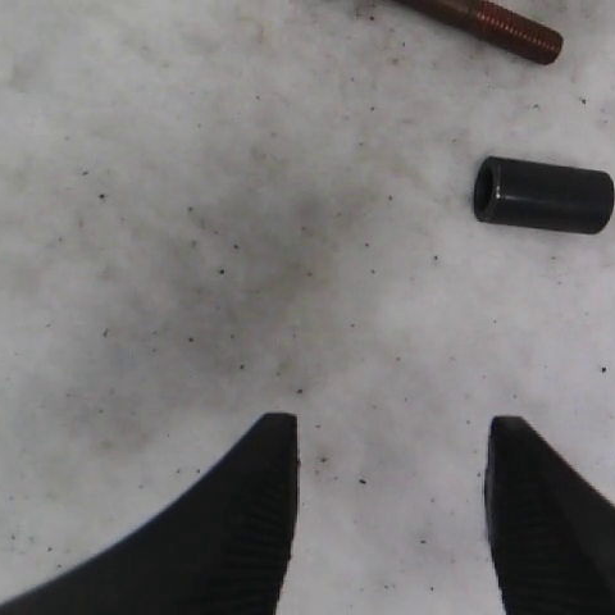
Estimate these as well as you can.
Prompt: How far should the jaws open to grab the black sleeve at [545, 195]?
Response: Close to 1.7 centimetres.

